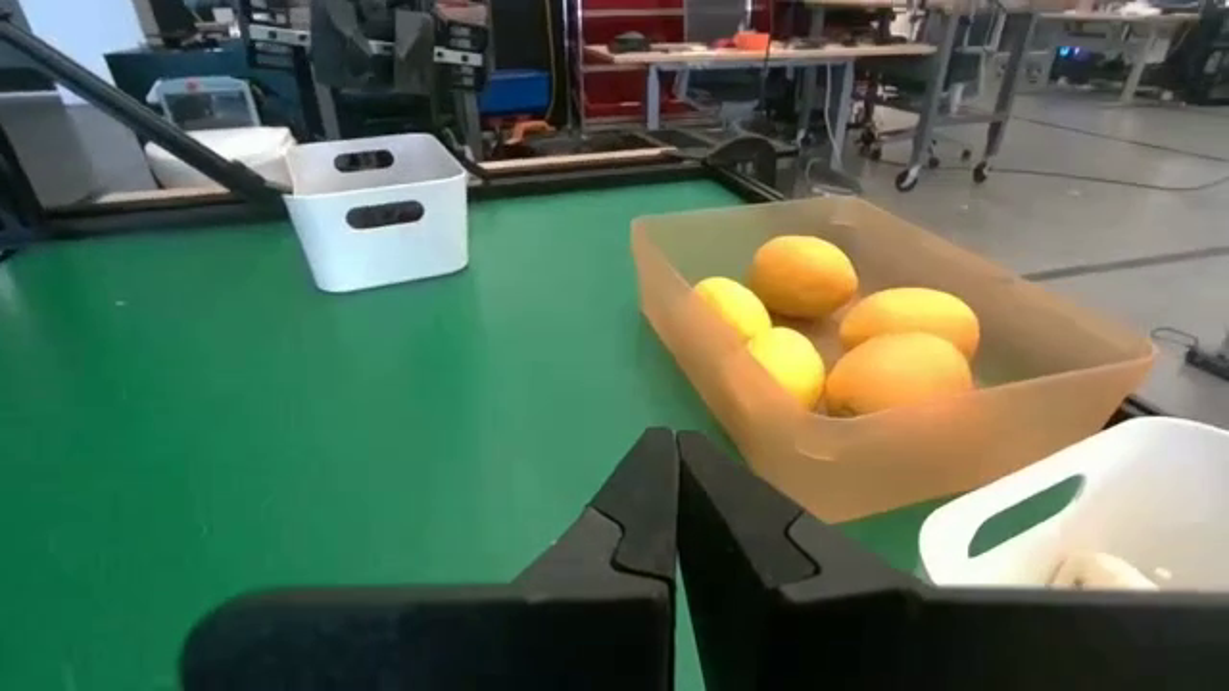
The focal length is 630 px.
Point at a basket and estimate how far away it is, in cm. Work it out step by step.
Pixel: (377, 200)
Endpoints: (293, 221), (464, 204)
Span in pixels = sqrt((464 - 293)^2 + (221 - 204)^2) = 172 px
Real span: about 12.7 cm
Depth = focal length * real span / span in pixels = 630 * 12.7 / 172 = 46.5 cm
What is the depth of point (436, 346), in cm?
41.9
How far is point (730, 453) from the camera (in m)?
0.320
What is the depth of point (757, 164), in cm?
77.9
